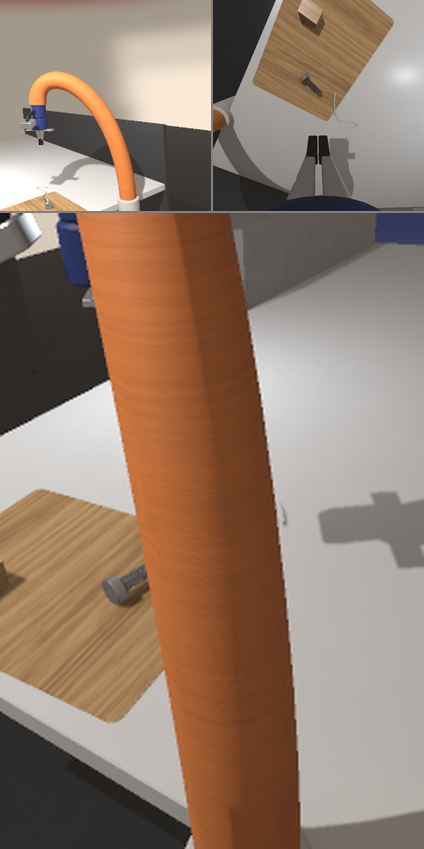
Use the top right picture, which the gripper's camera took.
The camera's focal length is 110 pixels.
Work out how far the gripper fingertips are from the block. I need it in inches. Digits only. 11.5
